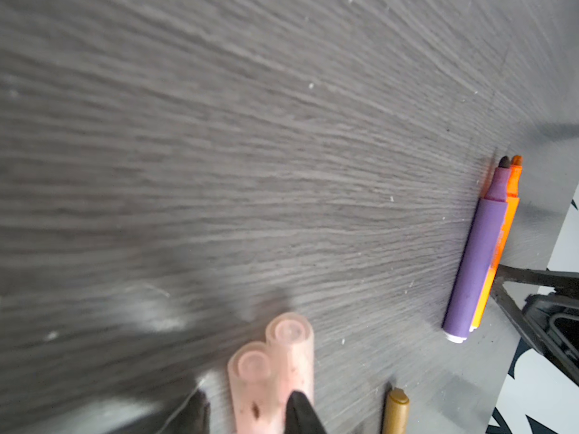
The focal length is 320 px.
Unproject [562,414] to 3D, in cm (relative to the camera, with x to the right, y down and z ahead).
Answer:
(47.3, 32.9, 62.2)

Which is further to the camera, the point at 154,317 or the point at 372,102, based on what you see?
the point at 372,102

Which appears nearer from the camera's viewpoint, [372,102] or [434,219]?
[372,102]

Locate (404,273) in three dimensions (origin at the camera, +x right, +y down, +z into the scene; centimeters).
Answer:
(5.8, 2.8, 17.6)

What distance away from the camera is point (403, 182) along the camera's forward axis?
0.149 m

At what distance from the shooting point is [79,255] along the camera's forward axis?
0.059 m

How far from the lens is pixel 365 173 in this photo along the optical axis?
12.5cm

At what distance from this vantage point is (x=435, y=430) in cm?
33.5

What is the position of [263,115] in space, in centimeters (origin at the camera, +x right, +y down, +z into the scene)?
(-0.7, -2.5, 8.4)

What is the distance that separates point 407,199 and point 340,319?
0.060 metres

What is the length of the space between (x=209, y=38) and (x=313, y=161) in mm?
46

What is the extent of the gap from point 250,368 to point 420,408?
23.5 centimetres

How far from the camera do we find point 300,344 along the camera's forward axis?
0.099 meters

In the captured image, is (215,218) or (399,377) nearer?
(215,218)

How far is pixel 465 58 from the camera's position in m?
0.161

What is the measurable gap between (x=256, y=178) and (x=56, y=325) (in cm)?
5.7

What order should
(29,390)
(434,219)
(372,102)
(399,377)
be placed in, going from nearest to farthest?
(29,390), (372,102), (434,219), (399,377)

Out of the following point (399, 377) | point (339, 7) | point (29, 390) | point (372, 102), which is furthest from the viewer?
point (399, 377)

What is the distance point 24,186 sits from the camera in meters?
0.050

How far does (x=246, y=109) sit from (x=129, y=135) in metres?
0.030

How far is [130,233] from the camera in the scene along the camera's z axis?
6.5 cm

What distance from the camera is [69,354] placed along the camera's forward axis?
0.201ft

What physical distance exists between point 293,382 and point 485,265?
18.0 centimetres
